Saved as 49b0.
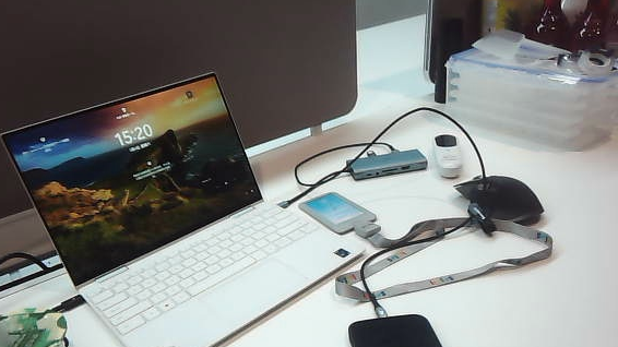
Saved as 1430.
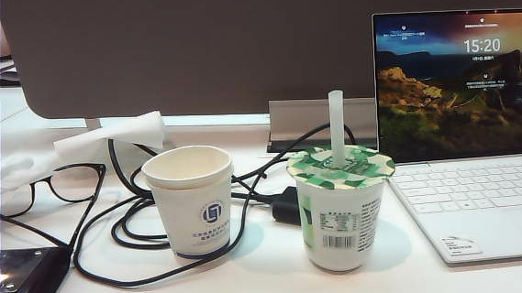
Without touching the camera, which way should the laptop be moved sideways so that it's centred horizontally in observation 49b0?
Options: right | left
right
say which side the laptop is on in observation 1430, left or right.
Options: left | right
right
